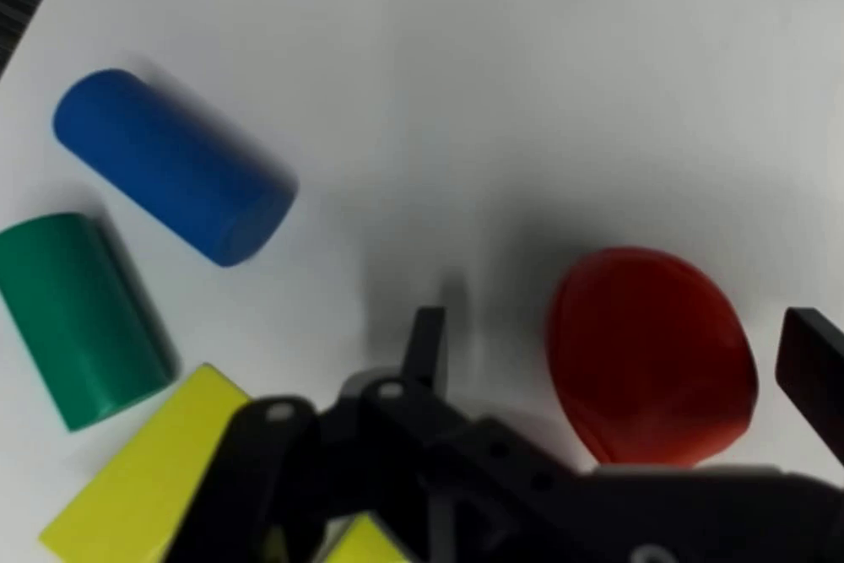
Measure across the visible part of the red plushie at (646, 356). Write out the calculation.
True span ≈ 5.1 cm
Opposite edges: (556, 395), (738, 318)
Span in pixels = √((738 − 556)² + (395 − 318)²) = 198 px
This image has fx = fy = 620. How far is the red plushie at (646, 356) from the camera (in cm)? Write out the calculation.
Distance = focal length × true span / span in pixels = 620 × 5.1 / 198 = 16.0 cm
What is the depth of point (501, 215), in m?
0.192
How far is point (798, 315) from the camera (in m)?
0.149
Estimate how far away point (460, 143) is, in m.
0.192
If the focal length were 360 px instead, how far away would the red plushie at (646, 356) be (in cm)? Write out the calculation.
Distance = focal length × true span / span in pixels = 360 × 5.1 / 198 = 9.3 cm
